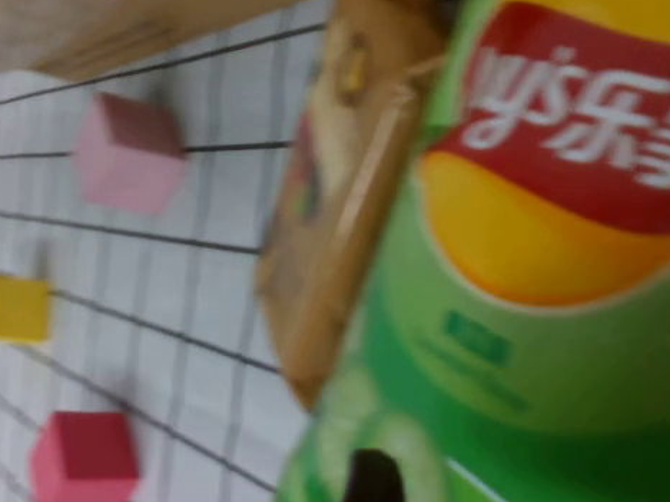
point (338, 283) observed depth: 24.4 centimetres
point (133, 89) observed depth: 40.4 centimetres
point (275, 239) observed depth: 27.3 centimetres
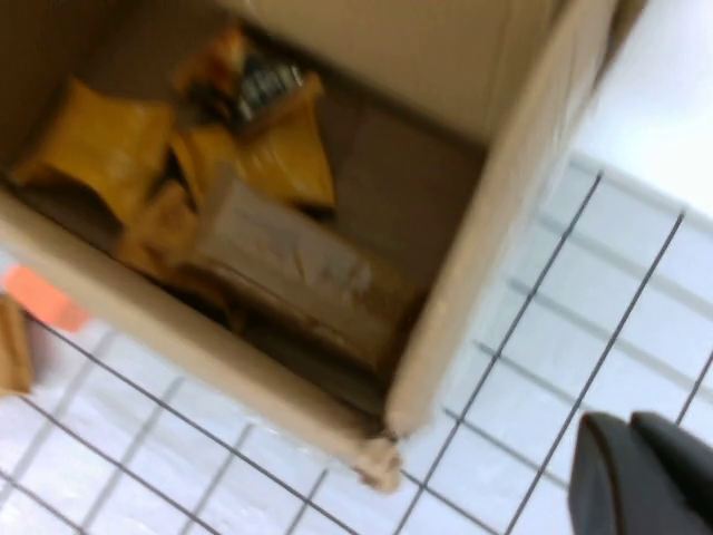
point (115, 395) observed depth: 37.8 centimetres
point (663, 216) observed depth: 37.6 centimetres
point (70, 493) observed depth: 37.0 centimetres
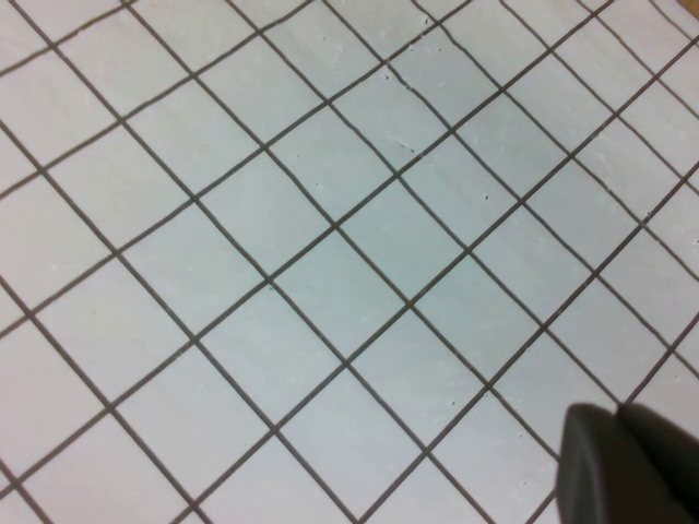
point (253, 205) observed depth: 29.3 centimetres
point (286, 76) observed depth: 31.7 centimetres
point (367, 426) observed depth: 27.3 centimetres
